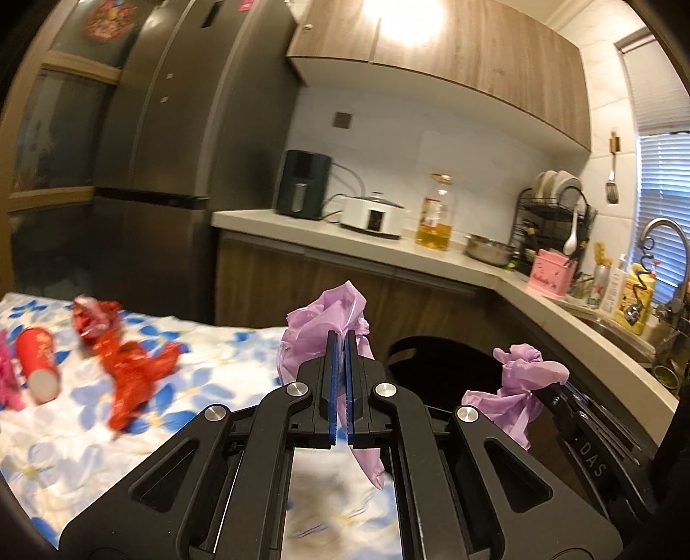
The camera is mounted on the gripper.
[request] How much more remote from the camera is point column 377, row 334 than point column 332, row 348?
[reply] Around 0.757 meters
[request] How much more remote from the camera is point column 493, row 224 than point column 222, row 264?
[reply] Around 0.374 meters
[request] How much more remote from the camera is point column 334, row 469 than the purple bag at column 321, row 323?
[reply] Around 0.100 meters
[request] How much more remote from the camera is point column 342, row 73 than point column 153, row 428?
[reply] Around 0.773 meters
